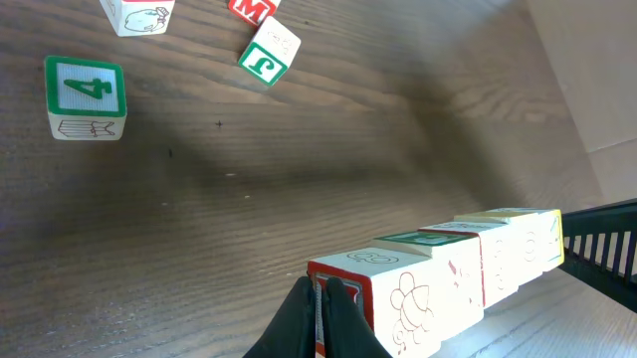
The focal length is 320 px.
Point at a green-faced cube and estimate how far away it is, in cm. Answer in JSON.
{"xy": [85, 83], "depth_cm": 14.8}
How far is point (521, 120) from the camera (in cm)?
54.0
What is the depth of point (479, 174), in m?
0.41
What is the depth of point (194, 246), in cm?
18.6
